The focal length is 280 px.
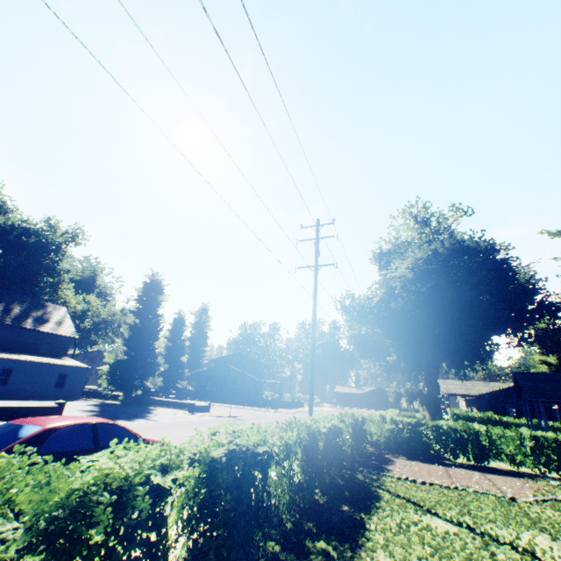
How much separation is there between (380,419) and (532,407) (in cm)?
3774

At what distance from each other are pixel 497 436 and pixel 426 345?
12.9 metres

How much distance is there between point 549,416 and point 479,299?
22324 millimetres

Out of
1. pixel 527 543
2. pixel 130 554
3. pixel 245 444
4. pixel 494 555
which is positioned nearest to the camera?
pixel 130 554

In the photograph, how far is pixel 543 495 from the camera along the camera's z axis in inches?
365

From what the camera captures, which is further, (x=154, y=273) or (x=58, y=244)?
(x=58, y=244)

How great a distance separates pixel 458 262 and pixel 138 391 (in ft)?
135

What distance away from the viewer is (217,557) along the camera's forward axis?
14.4 feet

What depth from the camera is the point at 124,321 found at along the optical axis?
7156cm

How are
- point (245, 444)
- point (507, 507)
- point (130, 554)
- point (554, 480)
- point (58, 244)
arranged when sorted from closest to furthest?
point (130, 554) < point (245, 444) < point (507, 507) < point (554, 480) < point (58, 244)

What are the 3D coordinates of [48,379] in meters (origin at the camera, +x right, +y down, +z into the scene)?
(-23.83, 10.22, 28.83)

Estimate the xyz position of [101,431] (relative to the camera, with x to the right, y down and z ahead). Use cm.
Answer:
(-388, 327, 607)

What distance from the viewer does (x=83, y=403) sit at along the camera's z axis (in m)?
26.8

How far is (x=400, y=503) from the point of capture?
7500mm

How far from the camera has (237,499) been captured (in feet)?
13.3

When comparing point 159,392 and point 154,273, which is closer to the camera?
point 154,273

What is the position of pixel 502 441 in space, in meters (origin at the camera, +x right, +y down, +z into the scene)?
(11.07, 8.01, 13.98)

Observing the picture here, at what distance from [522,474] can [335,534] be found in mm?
12584

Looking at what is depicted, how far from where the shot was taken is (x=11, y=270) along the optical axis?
35.8 m

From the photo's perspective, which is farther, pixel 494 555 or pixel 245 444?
pixel 494 555

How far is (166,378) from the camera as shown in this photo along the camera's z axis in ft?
163

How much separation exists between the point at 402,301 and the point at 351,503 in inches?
946

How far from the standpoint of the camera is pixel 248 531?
409cm
